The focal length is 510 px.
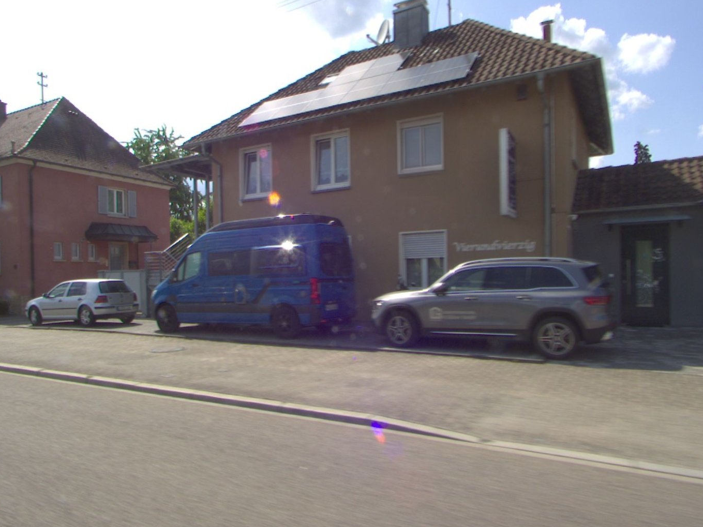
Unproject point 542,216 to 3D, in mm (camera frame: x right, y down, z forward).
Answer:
(4329, -1007, 11908)

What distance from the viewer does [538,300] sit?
8977mm

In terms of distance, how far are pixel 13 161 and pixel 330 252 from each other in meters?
17.5

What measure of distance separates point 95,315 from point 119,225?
11070mm

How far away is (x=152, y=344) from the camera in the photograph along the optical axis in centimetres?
1139

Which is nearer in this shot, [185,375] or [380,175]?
[185,375]

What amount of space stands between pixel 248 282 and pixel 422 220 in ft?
15.4

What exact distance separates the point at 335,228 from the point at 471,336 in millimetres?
4296

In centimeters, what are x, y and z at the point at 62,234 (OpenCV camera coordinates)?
(-1381, -137, 2351)

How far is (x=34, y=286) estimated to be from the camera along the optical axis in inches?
869

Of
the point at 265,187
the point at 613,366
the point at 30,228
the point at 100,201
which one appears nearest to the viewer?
the point at 613,366

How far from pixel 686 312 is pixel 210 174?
48.7 feet

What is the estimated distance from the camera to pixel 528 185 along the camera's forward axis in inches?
475

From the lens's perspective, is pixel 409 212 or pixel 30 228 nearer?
pixel 409 212

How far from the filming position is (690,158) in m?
13.4

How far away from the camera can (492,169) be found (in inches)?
490

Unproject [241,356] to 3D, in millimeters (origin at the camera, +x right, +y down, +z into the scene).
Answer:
(-2153, 1736, 9729)

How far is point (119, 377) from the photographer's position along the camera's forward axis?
25.3ft

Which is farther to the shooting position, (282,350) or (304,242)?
(304,242)

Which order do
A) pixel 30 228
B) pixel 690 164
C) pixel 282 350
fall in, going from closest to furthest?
pixel 282 350 → pixel 690 164 → pixel 30 228

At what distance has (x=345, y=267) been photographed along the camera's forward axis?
40.5ft

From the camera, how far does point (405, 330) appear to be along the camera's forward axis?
10076 millimetres

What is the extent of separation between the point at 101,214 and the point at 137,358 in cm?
1863
